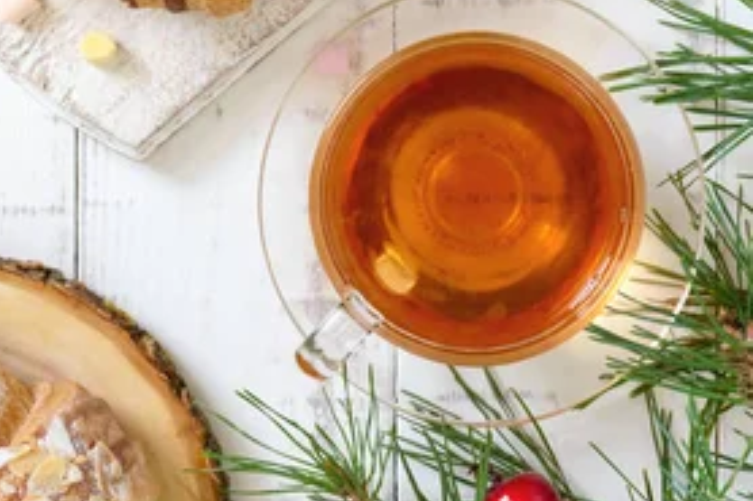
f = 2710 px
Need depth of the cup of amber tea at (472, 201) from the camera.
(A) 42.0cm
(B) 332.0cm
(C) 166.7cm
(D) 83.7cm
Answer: (D)
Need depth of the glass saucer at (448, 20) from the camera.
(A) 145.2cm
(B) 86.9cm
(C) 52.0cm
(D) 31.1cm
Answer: (B)
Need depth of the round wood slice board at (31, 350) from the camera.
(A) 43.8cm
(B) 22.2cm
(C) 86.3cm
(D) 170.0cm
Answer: (C)
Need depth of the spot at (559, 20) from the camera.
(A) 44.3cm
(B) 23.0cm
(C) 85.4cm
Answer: (C)
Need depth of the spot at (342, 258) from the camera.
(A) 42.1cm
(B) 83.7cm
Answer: (B)
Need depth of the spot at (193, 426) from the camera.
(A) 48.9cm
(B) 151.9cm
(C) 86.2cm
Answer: (C)
